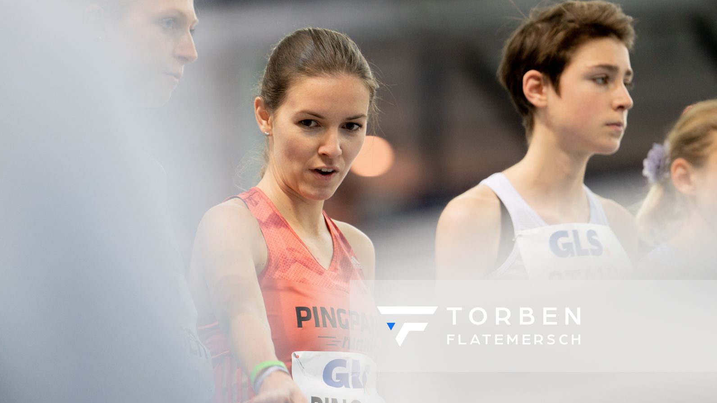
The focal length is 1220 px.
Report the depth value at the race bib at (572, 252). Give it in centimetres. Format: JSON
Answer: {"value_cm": 229.3}
